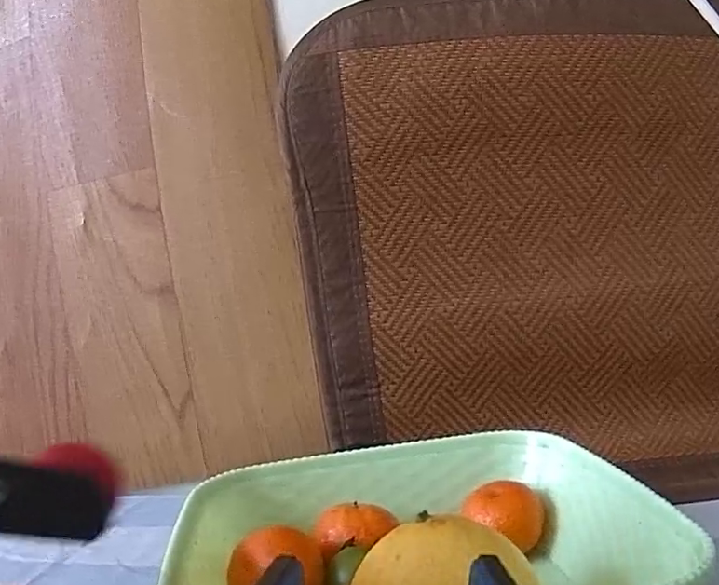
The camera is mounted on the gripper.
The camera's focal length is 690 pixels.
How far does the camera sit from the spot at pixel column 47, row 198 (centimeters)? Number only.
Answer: 46.1
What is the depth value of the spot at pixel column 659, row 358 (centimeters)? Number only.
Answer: 41.3
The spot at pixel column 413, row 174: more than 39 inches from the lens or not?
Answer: No.
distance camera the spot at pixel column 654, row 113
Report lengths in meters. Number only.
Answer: 0.393
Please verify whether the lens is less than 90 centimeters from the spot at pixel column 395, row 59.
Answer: Yes.
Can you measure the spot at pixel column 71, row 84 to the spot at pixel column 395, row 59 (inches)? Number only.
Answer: 9.0
